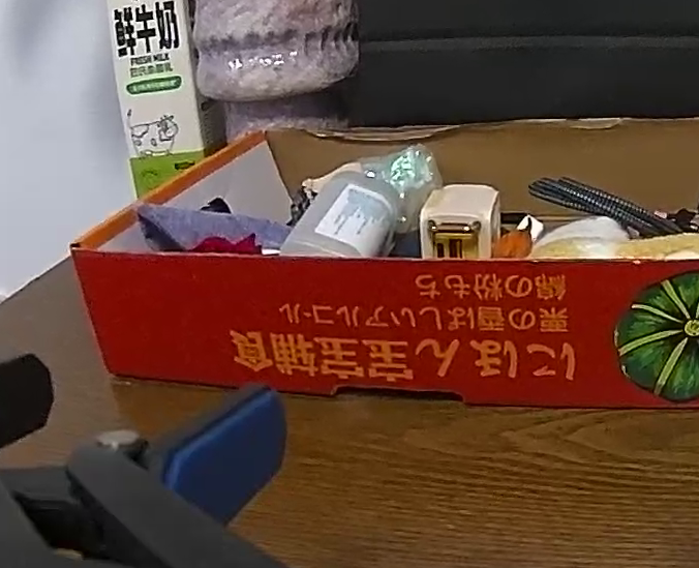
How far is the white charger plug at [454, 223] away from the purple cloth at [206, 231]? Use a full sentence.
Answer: The distance from the white charger plug at [454, 223] to the purple cloth at [206, 231] is 145mm.
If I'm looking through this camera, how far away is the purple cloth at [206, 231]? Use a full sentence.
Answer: The estimated depth of the purple cloth at [206, 231] from the camera is 420mm.
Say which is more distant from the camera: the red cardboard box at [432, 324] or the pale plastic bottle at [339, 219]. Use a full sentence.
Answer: Depth comparison of the red cardboard box at [432, 324] and the pale plastic bottle at [339, 219]: the farther is the pale plastic bottle.
